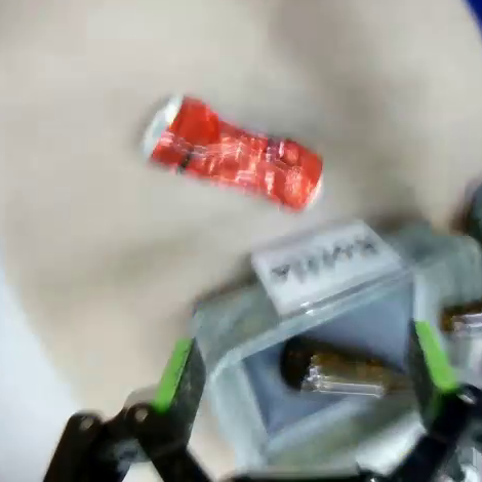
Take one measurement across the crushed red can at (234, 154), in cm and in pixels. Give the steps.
Real size ≈ 13.2 cm
Edges: (152, 121), (319, 188)
Size in pixels = √((319 - 152)² + (188 - 121)²) = 180 px
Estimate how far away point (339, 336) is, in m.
0.371
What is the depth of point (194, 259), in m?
0.314
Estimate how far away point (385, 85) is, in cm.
31.3
